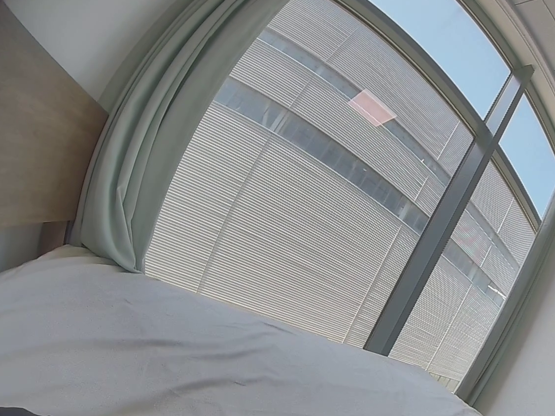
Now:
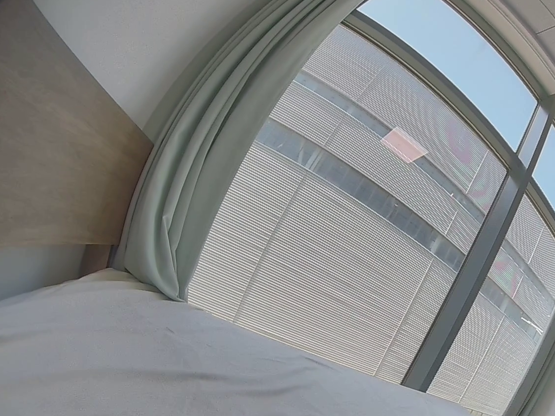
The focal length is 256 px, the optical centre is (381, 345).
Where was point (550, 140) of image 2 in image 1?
[521, 110]
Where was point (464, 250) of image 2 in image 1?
[429, 216]
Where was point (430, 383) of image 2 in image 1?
[391, 347]
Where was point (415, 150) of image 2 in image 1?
[385, 112]
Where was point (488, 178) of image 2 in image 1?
[457, 145]
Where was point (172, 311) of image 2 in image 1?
[130, 283]
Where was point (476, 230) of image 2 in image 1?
[441, 196]
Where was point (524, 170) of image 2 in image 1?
[491, 138]
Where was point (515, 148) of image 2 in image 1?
[484, 116]
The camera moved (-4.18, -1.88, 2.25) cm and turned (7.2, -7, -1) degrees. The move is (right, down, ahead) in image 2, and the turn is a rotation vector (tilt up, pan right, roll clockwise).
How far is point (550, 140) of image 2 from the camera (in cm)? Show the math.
In image 1: (521, 110)
Lens distortion: too large to triangulate
Depth by eye ≈ 150.7 cm
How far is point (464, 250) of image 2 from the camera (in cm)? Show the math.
In image 1: (429, 216)
Lens distortion: too large to triangulate
Depth by eye ≈ 150.4 cm
